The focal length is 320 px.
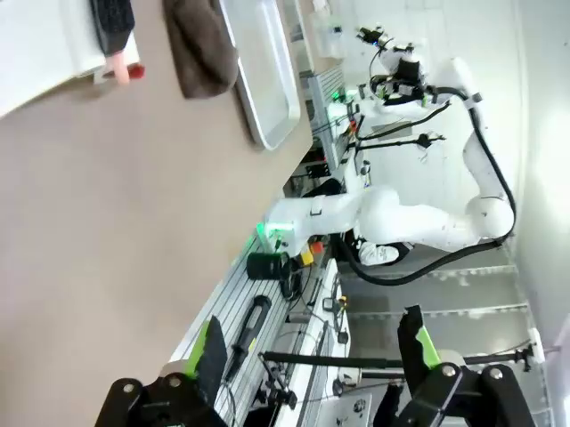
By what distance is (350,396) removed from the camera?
1004mm

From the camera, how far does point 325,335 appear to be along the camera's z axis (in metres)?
1.119

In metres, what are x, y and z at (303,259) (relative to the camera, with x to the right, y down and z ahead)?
(0.062, 0.138, 1.083)

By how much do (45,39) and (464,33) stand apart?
3.713m

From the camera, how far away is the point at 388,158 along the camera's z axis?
11.975 ft

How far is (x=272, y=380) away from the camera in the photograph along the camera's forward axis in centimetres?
75.0

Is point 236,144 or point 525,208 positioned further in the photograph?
point 525,208

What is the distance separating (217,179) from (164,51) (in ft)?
0.717

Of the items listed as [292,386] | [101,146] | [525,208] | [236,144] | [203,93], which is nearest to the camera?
[101,146]

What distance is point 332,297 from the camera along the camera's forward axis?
121.4 cm

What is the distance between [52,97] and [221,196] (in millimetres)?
316

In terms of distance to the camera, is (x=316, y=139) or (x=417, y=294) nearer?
(x=316, y=139)

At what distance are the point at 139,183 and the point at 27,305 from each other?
193 millimetres

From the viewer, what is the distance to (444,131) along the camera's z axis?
323.9 cm

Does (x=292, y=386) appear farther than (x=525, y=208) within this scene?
No

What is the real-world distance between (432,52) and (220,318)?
11.226 ft

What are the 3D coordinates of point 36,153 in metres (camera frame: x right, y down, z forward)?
(-0.224, -0.059, 0.227)

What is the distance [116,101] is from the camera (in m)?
0.318

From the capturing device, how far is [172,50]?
0.403 metres

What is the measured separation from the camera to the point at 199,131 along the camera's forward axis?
1.541 ft

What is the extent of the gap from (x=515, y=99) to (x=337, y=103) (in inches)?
94.39

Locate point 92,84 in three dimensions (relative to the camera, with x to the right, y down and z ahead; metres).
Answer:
(-0.207, -0.144, 0.283)

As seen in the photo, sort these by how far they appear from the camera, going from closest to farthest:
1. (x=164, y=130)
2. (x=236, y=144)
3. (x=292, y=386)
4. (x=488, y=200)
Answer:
(x=164, y=130) < (x=236, y=144) < (x=488, y=200) < (x=292, y=386)
